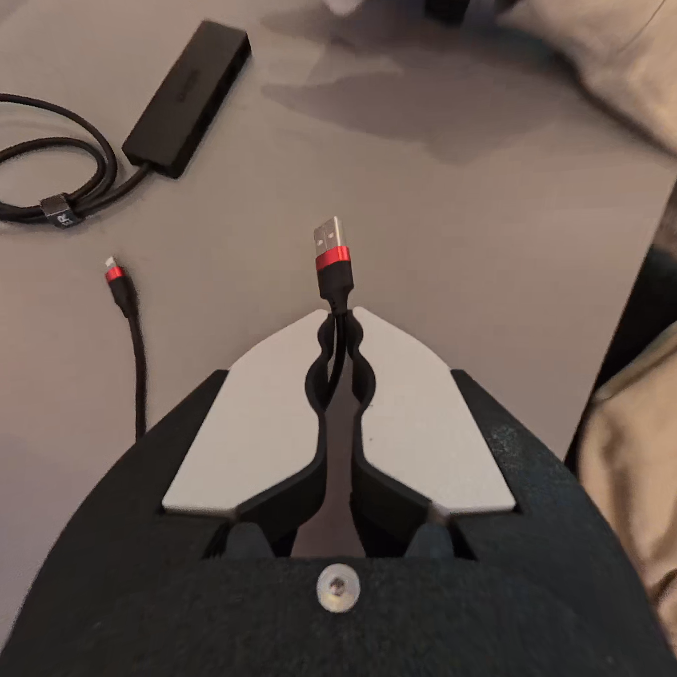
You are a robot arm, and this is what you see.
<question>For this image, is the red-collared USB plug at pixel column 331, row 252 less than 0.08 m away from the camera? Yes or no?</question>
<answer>no</answer>
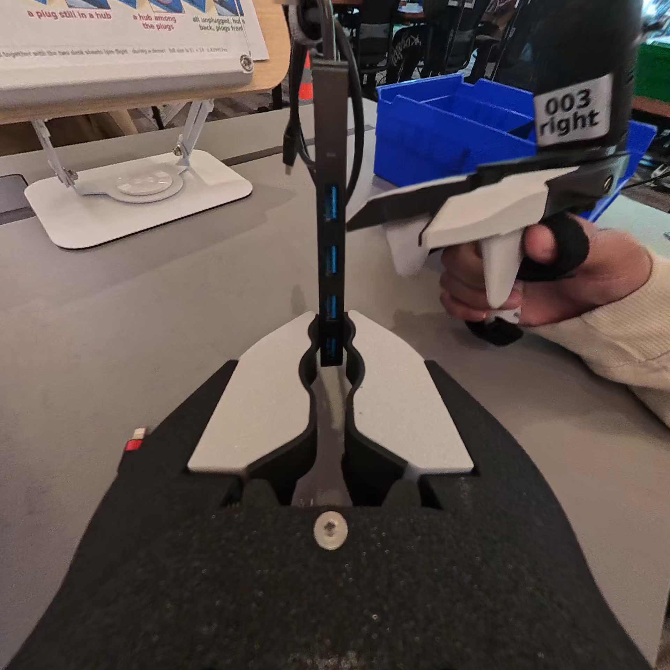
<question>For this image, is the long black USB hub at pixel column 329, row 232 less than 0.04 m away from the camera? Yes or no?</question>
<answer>no</answer>
